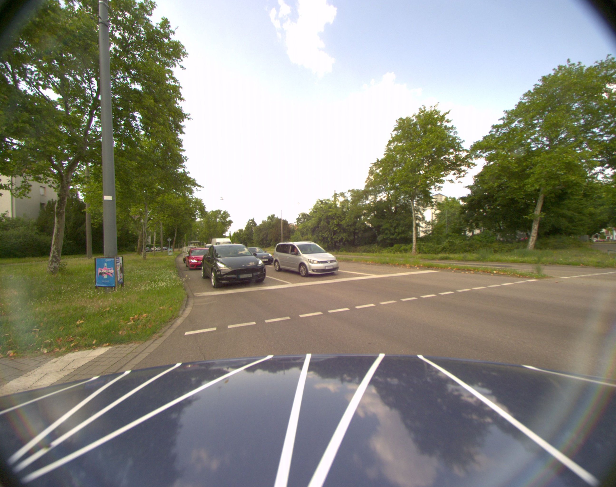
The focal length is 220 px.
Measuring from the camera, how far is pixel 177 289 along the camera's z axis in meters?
7.03

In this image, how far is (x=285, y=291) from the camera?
768 centimetres

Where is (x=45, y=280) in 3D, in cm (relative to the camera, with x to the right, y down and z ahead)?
(-1159, 153, 951)

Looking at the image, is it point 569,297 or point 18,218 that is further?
point 18,218

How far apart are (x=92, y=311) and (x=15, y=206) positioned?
4579 cm

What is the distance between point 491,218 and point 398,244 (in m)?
10.3

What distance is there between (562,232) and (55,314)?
1583 inches

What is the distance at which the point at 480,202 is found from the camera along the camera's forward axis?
24.6m

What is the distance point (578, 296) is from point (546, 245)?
23643mm

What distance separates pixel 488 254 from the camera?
730 inches

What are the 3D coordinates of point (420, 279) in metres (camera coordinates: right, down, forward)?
(4.70, 1.41, 9.15)

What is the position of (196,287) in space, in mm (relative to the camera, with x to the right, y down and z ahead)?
(-4682, 1708, 8962)

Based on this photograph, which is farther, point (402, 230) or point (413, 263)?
point (402, 230)

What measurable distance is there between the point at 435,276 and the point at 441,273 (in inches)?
44.8

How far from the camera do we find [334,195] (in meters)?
35.5

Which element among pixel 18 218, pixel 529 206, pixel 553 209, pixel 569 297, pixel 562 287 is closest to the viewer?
pixel 569 297

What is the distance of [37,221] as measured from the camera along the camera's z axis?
101ft

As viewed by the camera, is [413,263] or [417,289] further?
[413,263]

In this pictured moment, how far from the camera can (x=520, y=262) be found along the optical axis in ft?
47.2

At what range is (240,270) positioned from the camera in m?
7.64

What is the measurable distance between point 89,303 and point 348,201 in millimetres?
32255

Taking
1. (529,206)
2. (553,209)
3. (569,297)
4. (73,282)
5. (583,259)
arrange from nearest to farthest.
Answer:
(569,297) < (73,282) < (583,259) < (529,206) < (553,209)

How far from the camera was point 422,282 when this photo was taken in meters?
8.32
